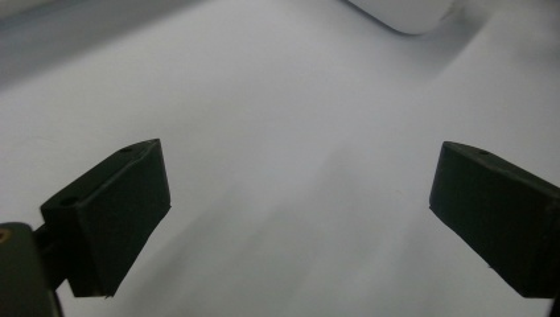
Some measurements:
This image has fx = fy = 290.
- true distance point (198, 153) to point (157, 98): 4.3 centimeters.
- true distance point (128, 110) to point (390, 147): 14.3 centimeters.
- true distance point (395, 231) to point (289, 274): 5.5 centimeters.
- farther from viewpoint point (198, 153) vs point (289, 274): Point (198, 153).
- farther object (point (128, 110) | point (267, 276)): Point (128, 110).
